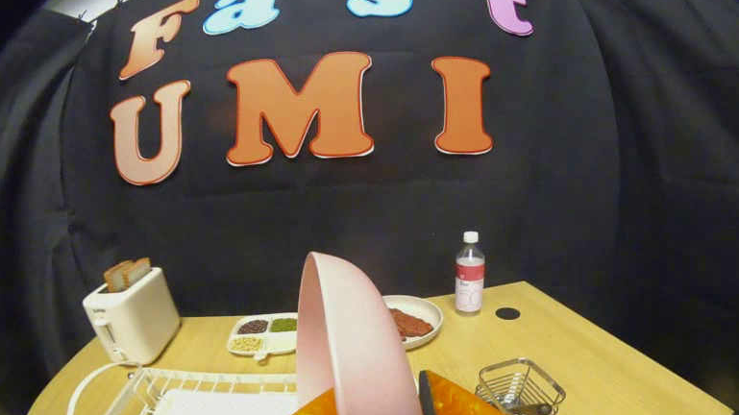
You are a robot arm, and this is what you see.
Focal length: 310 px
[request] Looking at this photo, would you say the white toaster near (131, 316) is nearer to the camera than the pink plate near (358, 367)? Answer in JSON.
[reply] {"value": false}
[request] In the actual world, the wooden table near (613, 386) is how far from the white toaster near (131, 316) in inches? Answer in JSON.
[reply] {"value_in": 31.0}
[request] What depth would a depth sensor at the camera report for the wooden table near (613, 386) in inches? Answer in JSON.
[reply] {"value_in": 10.7}
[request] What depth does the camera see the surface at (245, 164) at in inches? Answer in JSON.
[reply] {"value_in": 27.1}
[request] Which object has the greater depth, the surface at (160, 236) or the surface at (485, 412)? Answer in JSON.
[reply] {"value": "surface at (160, 236)"}
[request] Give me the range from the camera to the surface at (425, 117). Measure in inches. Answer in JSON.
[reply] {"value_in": 28.0}
